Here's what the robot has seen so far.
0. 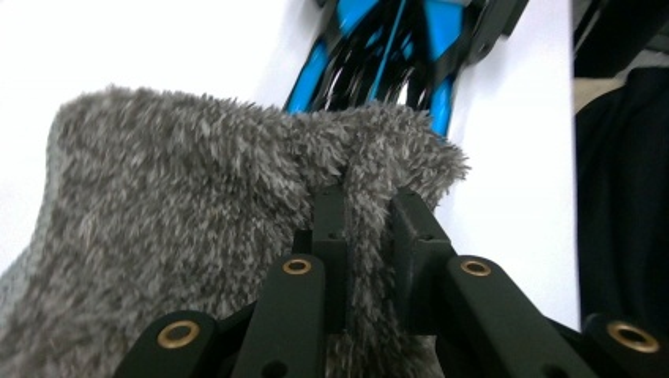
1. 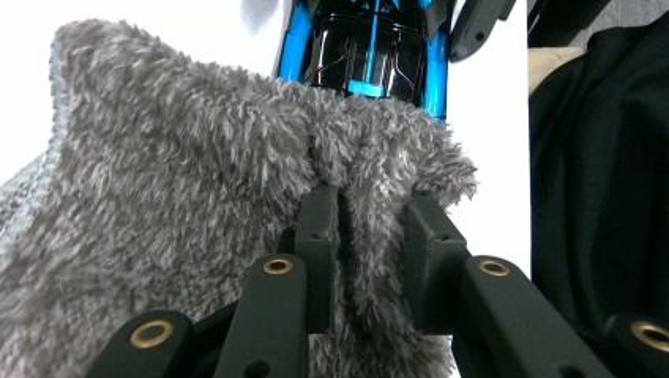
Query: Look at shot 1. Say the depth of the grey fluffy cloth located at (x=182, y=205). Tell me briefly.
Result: Somewhere near 10.0 cm.
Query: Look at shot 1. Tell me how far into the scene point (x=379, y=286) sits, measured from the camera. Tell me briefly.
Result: 8.7 cm or so.
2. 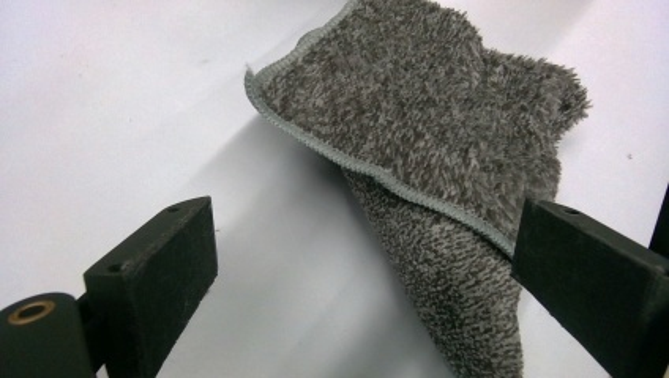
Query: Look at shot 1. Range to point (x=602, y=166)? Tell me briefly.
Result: 22.3 cm or so.
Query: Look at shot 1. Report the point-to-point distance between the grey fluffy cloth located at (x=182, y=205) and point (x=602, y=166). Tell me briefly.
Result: Looks like 25.3 cm.
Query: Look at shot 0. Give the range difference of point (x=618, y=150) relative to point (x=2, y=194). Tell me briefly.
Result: Roughly 9.8 cm.
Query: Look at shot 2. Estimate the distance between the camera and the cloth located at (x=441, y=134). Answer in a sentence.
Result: It's roughly 13.8 cm from the lens.
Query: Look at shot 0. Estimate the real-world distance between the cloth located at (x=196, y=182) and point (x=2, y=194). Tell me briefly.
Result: Roughly 10.5 cm in a straight line.
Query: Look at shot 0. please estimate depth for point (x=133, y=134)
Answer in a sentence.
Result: The camera is 10.3 cm from point (x=133, y=134).
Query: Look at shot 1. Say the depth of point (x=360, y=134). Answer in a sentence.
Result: Point (x=360, y=134) sits about 9.5 cm away.
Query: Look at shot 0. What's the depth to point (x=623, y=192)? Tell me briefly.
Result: 22.3 cm.
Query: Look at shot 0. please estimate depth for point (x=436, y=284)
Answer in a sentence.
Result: Point (x=436, y=284) sits about 7.0 cm away.
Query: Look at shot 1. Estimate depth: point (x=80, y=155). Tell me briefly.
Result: Around 9.8 cm.
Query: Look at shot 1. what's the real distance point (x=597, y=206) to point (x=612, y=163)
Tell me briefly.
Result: roughly 3.2 cm
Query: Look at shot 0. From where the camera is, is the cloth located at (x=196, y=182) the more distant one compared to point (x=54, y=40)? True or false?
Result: False
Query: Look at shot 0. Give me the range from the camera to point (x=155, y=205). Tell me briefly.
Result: Somewhere near 9.7 cm.
